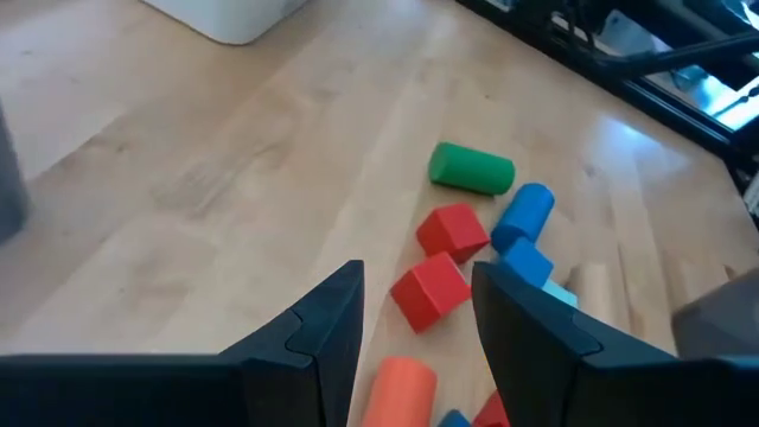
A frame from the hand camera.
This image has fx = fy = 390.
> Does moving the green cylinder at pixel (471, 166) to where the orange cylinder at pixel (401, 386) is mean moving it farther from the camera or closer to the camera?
Closer
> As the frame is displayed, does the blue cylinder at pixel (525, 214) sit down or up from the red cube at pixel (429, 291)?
Up
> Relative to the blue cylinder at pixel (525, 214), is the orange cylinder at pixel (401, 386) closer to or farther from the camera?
Closer
